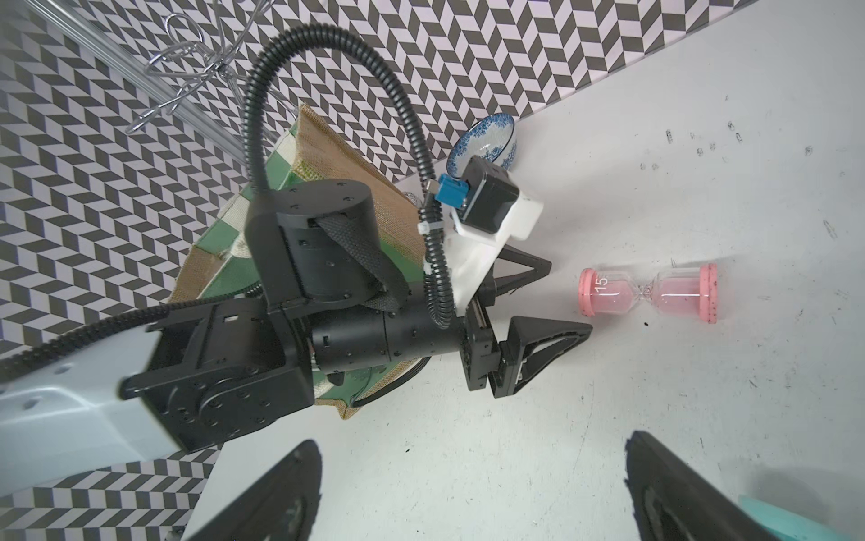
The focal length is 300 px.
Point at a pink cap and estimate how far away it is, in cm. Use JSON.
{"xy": [710, 269], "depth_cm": 22.8}
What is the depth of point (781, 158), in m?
0.27
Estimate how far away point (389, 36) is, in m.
0.48
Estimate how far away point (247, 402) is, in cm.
16.4
